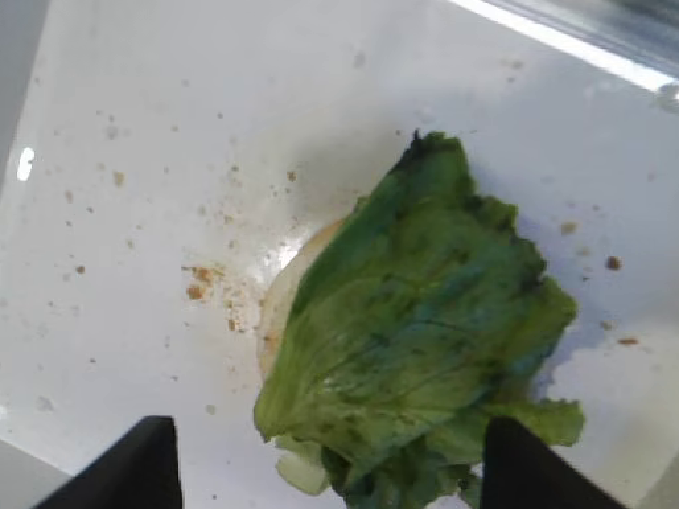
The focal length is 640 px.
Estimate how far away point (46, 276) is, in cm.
22.2
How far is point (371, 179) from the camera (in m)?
0.193
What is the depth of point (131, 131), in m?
0.202
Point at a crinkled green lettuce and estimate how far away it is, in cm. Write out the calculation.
Pixel: (427, 316)
Edge pixels: (330, 481), (532, 245)
Size in the image = √((532 - 330)² + (481 - 245)²) = 311 px
Real size ≈ 8.0 cm
Depth = focal length × real size / size in the image = 640 × 8.0 / 311 = 16.5 cm
